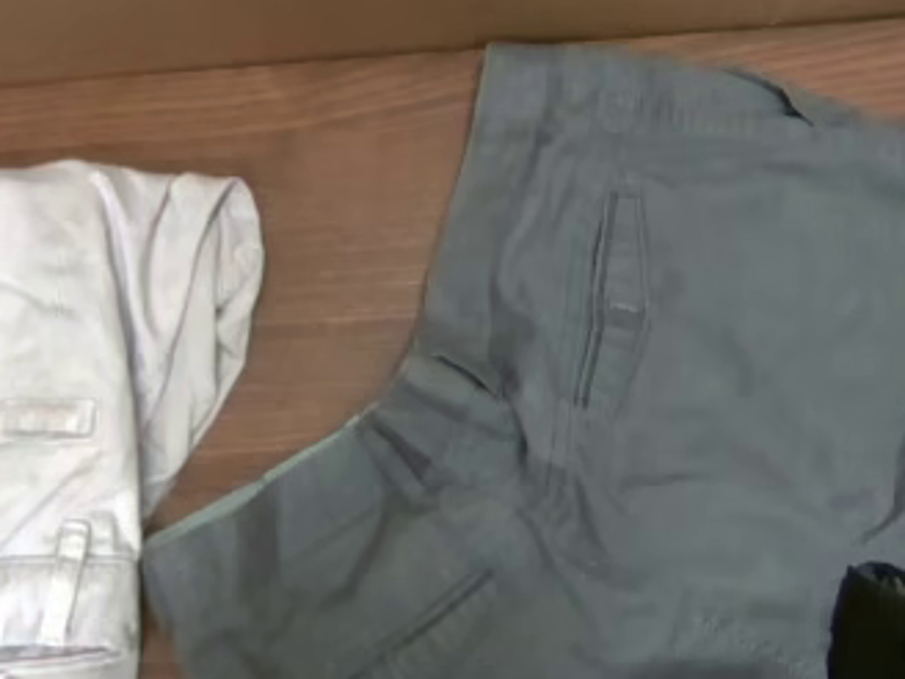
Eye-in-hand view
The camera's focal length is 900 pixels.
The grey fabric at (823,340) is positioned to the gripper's right.
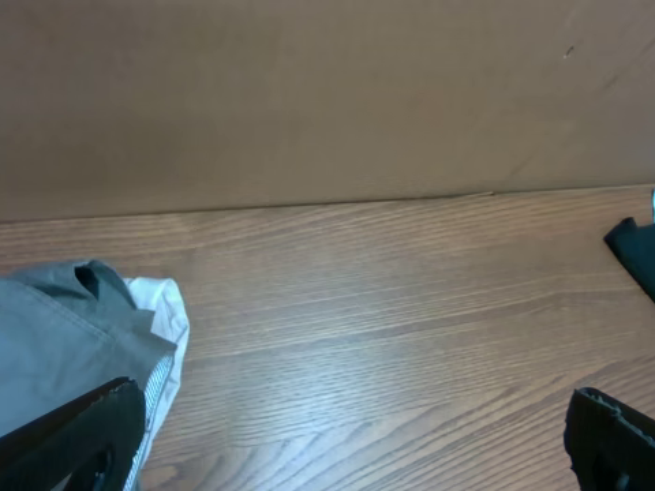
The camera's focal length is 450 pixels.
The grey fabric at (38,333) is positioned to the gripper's left.
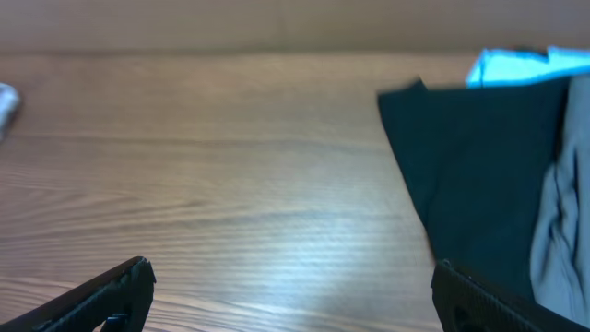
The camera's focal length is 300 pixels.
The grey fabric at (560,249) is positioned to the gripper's right.
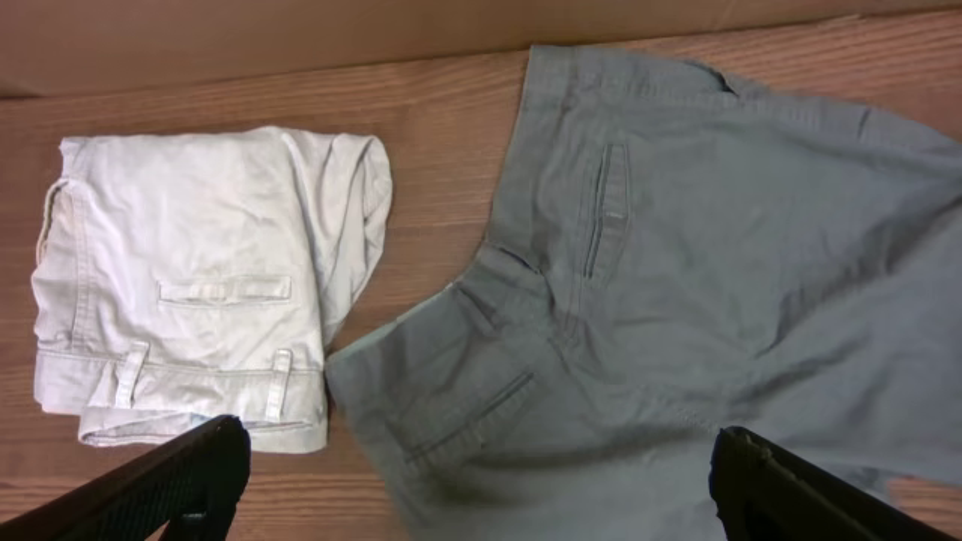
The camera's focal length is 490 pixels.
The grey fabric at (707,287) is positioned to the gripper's right.
